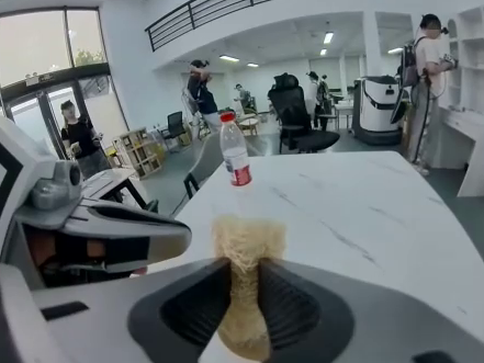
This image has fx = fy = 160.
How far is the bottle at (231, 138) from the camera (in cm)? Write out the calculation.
Actual size ≈ 18.8 cm
Edge pixels: (225, 112), (243, 184)
Size in pixels = √((243 − 225)² + (184 − 112)²) = 74 px
Depth = focal length × actual size / size in pixels = 160 × 18.8 / 74 = 40.6 cm
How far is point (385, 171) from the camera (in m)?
0.415
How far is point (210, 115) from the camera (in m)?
2.258
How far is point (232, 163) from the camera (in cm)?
41.2
